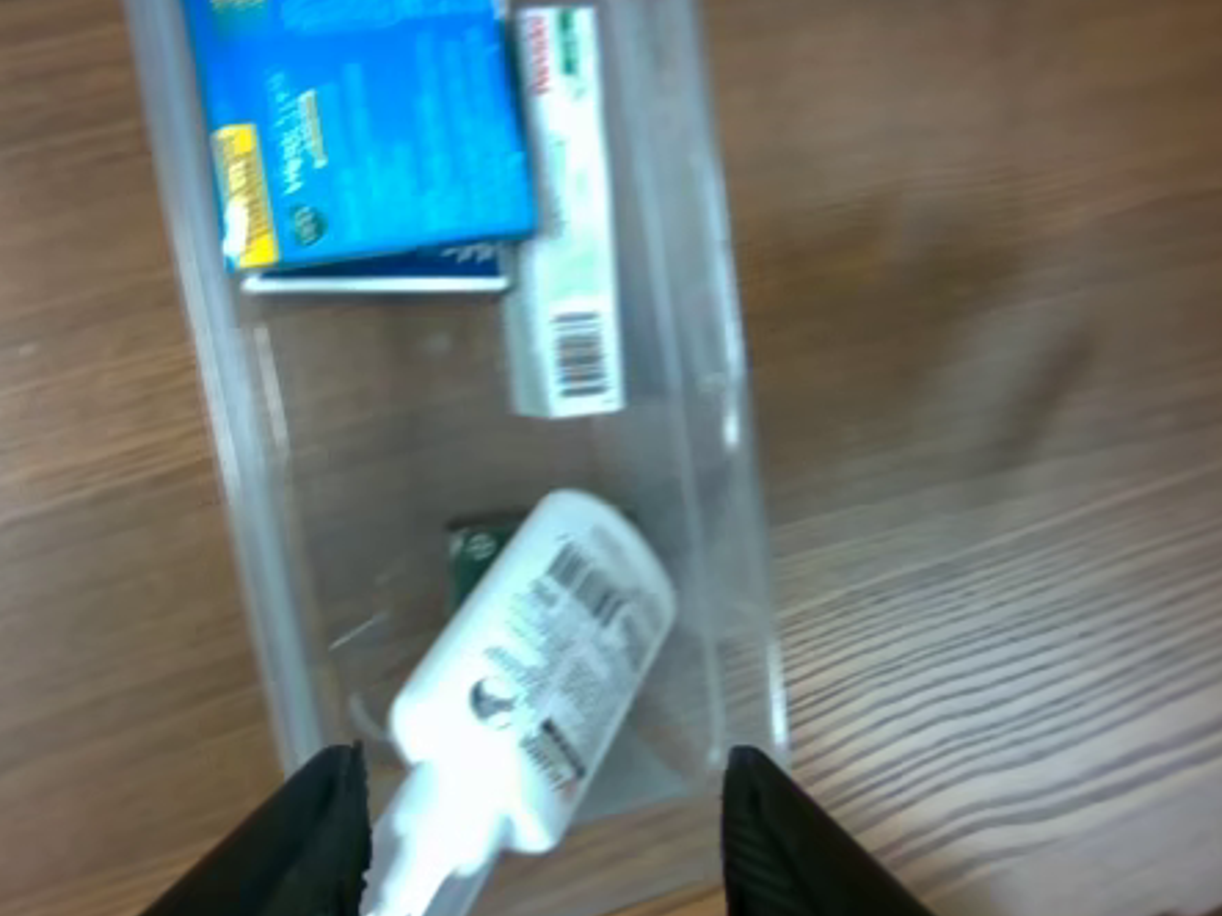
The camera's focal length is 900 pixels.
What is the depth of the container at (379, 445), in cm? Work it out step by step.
True span ≈ 19.2 cm
Edge pixels: (220, 473), (748, 400)
Apparent span = sqrt((748 - 220)^2 + (473 - 400)^2) = 533 px
Depth = focal length * true span / apparent span = 900 * 19.2 / 533 = 32.4 cm
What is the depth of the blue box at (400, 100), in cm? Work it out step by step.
True span ≈ 7.7 cm
Edge pixels: (207, 125), (511, 86)
Apparent span = sqrt((511 - 207)^2 + (125 - 86)^2) = 306 px
Depth = focal length * true span / apparent span = 900 * 7.7 / 306 = 22.6 cm
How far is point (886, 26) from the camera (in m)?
0.345
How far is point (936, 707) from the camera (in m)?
0.378
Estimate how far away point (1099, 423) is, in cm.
38.5
